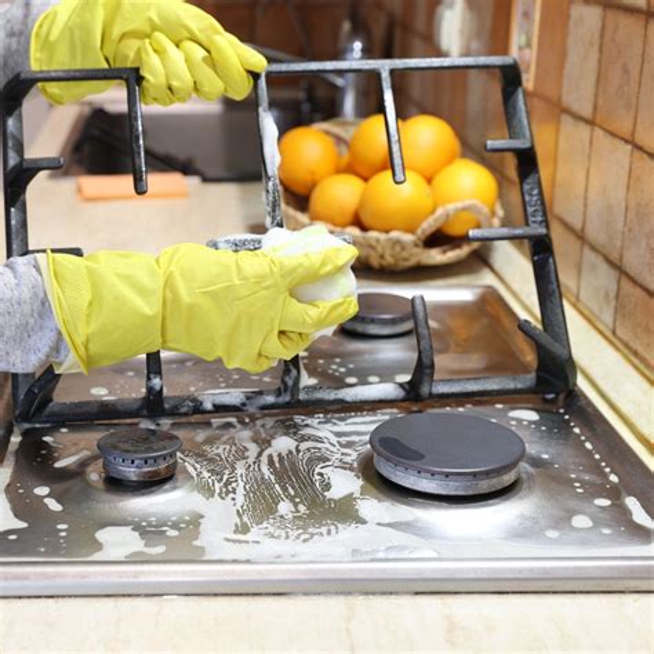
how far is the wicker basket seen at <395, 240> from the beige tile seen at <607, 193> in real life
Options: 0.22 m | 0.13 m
0.22 m
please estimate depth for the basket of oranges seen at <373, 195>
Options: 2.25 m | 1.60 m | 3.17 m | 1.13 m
1.60 m
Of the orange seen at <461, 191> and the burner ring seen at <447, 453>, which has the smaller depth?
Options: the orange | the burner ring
the burner ring
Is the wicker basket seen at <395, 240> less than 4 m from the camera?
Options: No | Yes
Yes
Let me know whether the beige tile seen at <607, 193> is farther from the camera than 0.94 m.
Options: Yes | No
Yes
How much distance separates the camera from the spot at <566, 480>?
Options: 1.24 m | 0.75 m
1.24 m
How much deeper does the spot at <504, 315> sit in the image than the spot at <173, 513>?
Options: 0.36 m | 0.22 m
0.36 m
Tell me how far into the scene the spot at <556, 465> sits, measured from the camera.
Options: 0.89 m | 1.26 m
1.26 m
